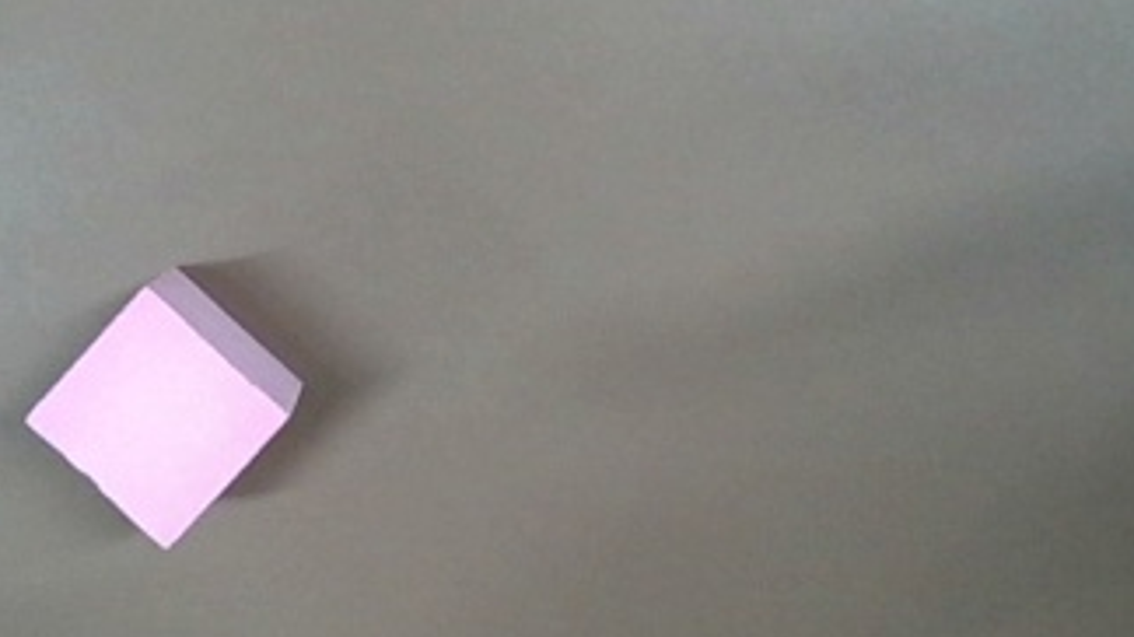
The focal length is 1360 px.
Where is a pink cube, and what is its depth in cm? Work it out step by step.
Position in the image: (176, 397)
Endpoints: (98, 341), (239, 472)
Span in the image = √((239 − 98)² + (472 − 341)²) = 192 px
Real span ≈ 6.1 cm
Depth = focal length × real span ÷ span in the image = 1360 × 6.1 ÷ 192 = 43.2 cm
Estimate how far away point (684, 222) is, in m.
0.489
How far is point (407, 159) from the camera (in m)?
0.484
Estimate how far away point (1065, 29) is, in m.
0.485
